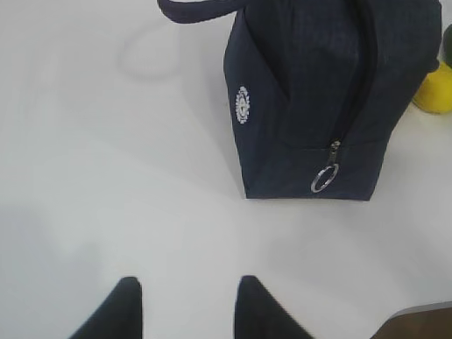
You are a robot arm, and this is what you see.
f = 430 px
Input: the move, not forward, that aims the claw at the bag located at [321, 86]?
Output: Needs 4.3 inches to the right and 1.2 inches up to point at the bag located at [321, 86].
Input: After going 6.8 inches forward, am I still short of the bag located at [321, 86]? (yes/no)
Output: yes
